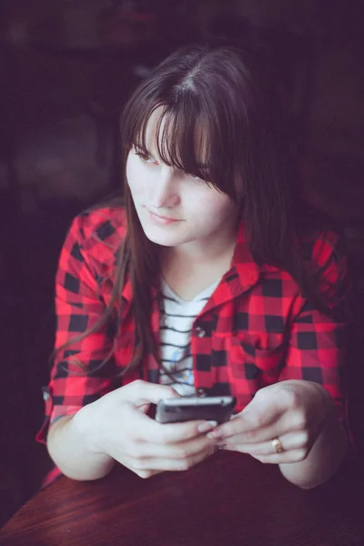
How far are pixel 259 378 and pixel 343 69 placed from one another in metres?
0.53

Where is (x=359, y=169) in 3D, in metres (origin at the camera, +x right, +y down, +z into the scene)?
(0.33, -0.19, 0.93)

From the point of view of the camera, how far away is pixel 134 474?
0.70 m

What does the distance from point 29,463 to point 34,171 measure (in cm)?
58

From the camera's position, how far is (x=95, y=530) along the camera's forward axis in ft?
2.02

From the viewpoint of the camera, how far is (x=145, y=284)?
836 mm

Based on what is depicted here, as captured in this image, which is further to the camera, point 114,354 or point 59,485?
point 114,354

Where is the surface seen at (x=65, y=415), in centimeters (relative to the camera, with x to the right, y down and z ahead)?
(-19, 23, 81)

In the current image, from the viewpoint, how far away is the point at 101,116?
31.6 inches

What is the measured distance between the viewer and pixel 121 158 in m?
0.78

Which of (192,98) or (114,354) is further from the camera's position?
(114,354)

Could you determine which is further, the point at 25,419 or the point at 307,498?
the point at 25,419

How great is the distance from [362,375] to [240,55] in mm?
644

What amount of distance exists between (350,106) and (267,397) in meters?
0.52

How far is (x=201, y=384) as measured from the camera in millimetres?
850

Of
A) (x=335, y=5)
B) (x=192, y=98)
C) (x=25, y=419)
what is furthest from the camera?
(x=25, y=419)

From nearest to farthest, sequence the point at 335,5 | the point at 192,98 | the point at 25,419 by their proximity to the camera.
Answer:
1. the point at 192,98
2. the point at 335,5
3. the point at 25,419

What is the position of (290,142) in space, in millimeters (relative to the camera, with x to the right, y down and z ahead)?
(159, -191, 727)

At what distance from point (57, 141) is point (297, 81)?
0.43 metres

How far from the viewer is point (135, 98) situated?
2.14 ft

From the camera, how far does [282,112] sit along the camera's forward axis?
0.69 m

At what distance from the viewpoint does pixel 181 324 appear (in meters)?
0.85

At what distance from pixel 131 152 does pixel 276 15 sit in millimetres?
297
